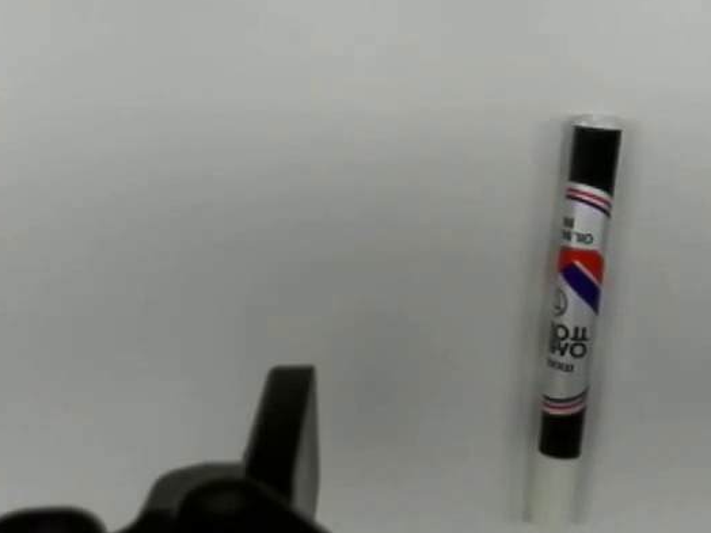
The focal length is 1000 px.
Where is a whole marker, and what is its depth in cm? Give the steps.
Pixel: (571, 326)
Opposite edges: (548, 524), (596, 122)
Apparent size = √((596 - 548)² + (524 - 122)²) = 405 px
True size ≈ 14.5 cm
Depth = focal length × true size / apparent size = 1000 × 14.5 / 405 = 35.8 cm
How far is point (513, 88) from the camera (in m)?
0.337
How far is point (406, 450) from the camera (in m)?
0.362
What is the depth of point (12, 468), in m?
0.361
